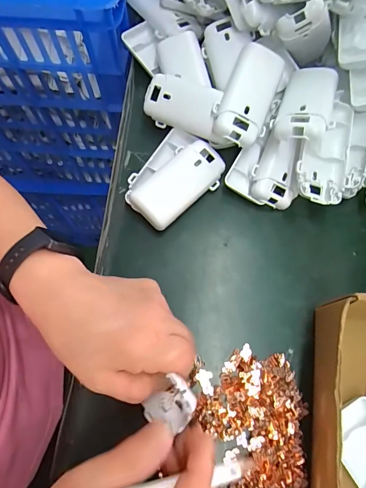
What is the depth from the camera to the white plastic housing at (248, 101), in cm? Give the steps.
Edges: (266, 47), (230, 140)
Physical span across the view ~ 9.1 cm
Apparent span = sqrt((266 - 230)**2 + (140 - 47)**2) = 100 px
Focal length ~ 340 px
Depth = focal length * physical span / apparent span = 340 * 9.1 / 100 = 30.9 cm
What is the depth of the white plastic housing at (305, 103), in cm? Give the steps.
Edges: (315, 67), (299, 138)
Physical span across the view ~ 6.4 cm
Apparent span = sqrt((315 - 299)**2 + (138 - 67)**2) = 73 px
Depth = focal length * physical span / apparent span = 340 * 6.4 / 73 = 29.8 cm
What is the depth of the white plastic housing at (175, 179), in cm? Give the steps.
Edges: (140, 214), (217, 153)
Physical span across the view ~ 9.2 cm
Apparent span = sqrt((217 - 140)**2 + (214 - 153)**2) = 98 px
Depth = focal length * physical span / apparent span = 340 * 9.2 / 98 = 31.9 cm
